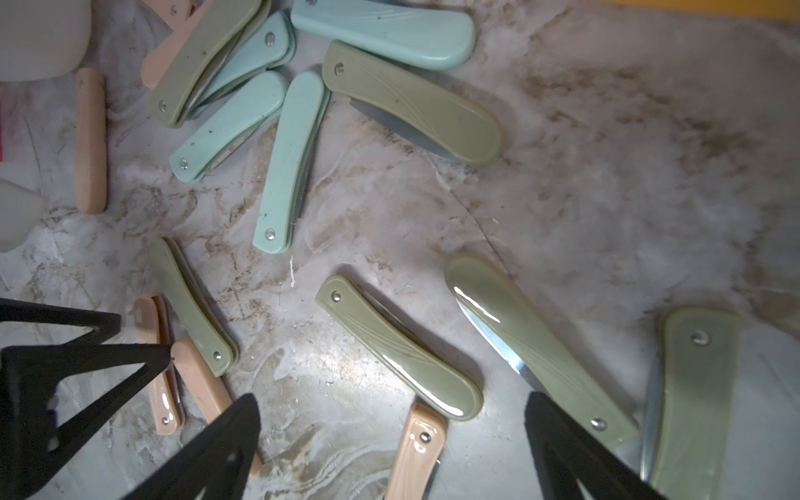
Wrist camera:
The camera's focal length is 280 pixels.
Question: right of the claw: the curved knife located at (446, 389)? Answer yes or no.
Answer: yes

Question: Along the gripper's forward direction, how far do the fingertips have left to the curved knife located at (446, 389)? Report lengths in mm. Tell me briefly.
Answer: Still 31 mm.

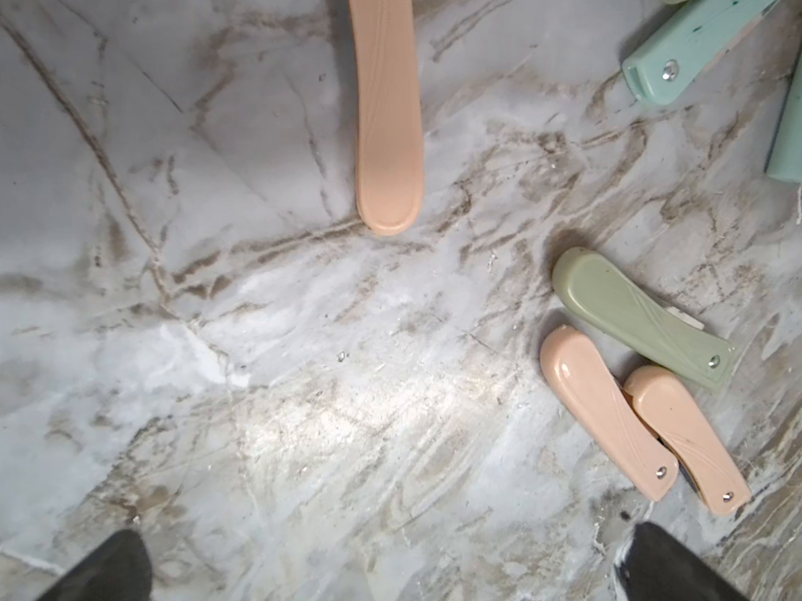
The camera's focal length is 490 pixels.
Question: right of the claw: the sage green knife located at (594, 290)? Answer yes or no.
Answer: yes

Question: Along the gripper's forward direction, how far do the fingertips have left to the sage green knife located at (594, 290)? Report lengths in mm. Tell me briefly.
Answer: Still 98 mm.

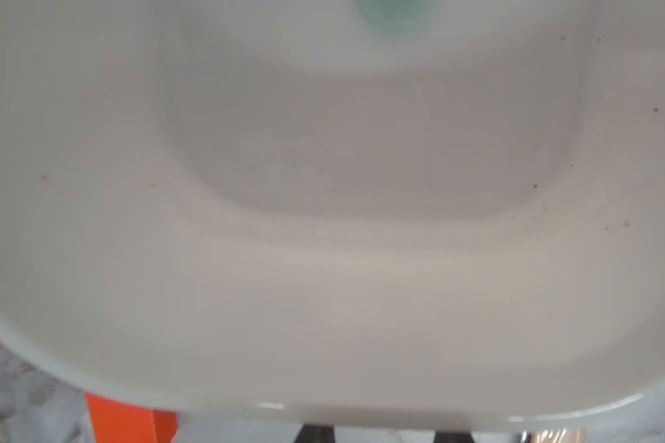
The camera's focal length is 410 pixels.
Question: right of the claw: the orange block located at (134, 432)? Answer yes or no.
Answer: no

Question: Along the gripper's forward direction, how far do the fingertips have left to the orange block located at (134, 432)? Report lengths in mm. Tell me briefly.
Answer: Still 35 mm.

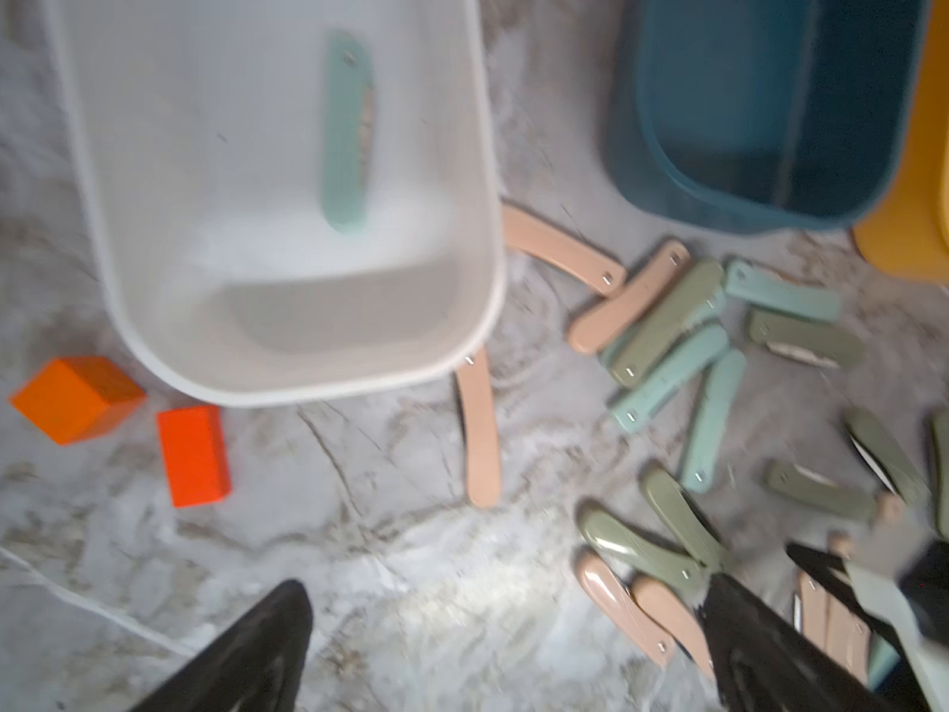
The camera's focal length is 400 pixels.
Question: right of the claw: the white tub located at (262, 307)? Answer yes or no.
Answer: no

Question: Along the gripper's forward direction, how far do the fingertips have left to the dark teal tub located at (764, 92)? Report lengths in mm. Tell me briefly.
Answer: Still 259 mm.

